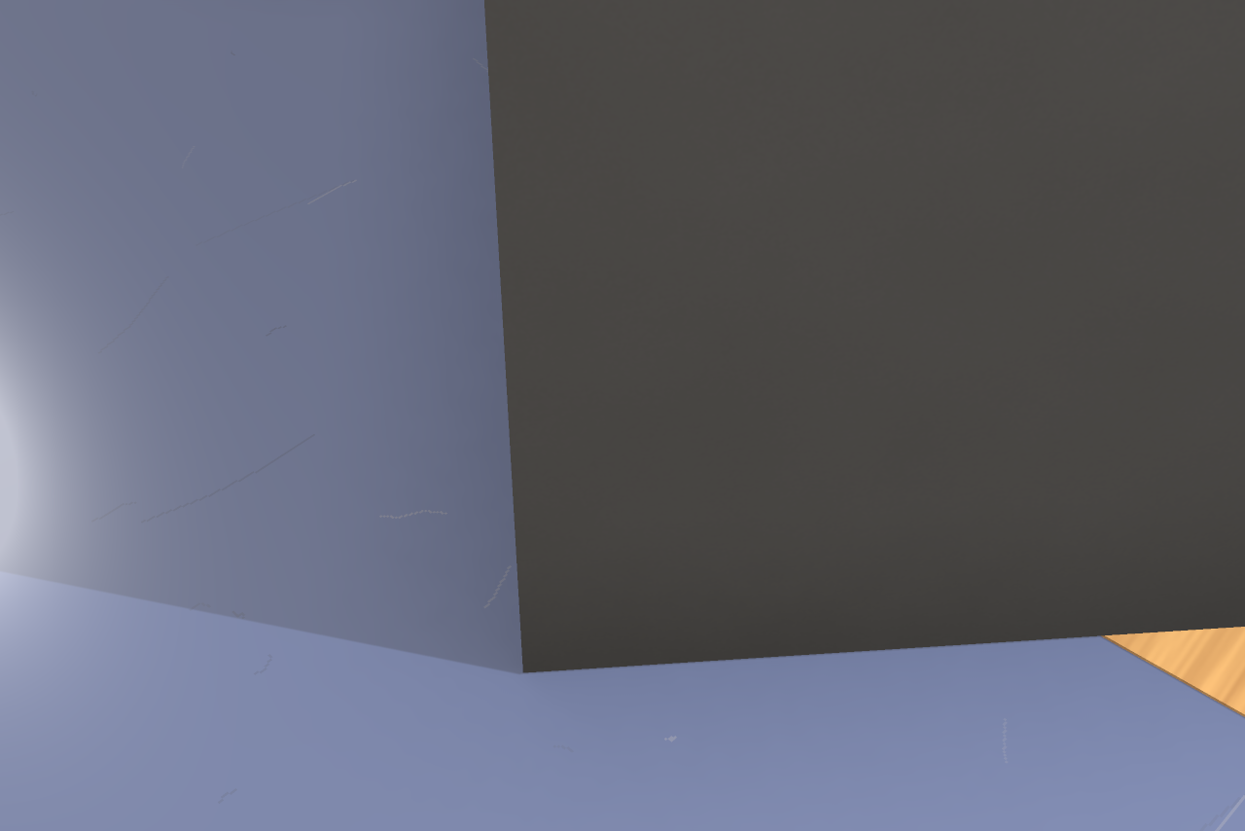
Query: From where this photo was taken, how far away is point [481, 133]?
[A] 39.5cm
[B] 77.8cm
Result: A
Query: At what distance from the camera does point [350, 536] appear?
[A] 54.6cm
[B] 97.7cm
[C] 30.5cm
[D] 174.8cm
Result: C
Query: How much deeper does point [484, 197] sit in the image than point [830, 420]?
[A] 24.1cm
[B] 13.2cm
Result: B
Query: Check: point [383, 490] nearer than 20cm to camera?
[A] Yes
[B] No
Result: B
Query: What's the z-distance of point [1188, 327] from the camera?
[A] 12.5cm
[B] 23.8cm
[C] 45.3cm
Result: B
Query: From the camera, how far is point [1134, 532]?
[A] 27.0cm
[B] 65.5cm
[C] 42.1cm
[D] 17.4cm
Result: A
